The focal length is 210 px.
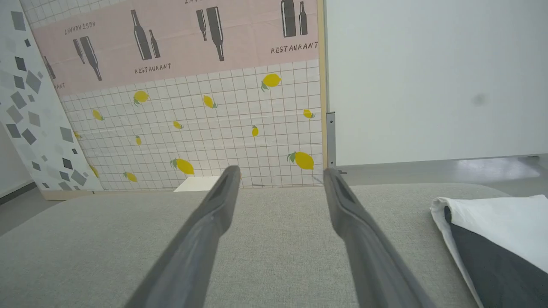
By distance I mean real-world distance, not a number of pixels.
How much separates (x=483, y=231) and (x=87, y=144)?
1453 mm

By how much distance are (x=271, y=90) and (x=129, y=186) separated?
926mm

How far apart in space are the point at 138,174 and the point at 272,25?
952mm

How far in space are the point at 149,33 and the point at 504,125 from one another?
4.989 feet

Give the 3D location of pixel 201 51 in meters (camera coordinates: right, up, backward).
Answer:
(-0.277, 0.386, -0.792)

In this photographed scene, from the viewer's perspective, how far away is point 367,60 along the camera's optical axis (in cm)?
86.1

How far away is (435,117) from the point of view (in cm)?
90.3

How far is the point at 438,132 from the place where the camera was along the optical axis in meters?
0.925

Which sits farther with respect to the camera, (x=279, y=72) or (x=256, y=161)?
(x=256, y=161)

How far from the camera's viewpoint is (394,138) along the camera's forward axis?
96.5cm

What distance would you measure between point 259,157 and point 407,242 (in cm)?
70.0

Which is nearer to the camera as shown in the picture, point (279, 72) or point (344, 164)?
point (279, 72)

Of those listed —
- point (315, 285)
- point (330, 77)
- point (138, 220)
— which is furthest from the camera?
point (330, 77)

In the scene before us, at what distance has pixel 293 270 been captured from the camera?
25.6 centimetres

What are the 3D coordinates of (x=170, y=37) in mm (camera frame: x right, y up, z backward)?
(-394, 438, -787)

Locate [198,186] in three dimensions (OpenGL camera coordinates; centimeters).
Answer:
(-33.2, -14.8, -93.0)

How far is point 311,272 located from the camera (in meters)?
0.252

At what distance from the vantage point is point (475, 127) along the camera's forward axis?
35.10 inches

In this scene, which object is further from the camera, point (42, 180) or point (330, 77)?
point (42, 180)

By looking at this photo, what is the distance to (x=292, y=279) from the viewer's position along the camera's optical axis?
24.6 centimetres

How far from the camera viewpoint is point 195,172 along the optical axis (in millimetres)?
1013

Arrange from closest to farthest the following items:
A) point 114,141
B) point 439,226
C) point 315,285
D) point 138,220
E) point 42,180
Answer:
point 315,285 < point 439,226 < point 138,220 < point 114,141 < point 42,180

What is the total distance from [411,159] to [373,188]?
0.728 meters
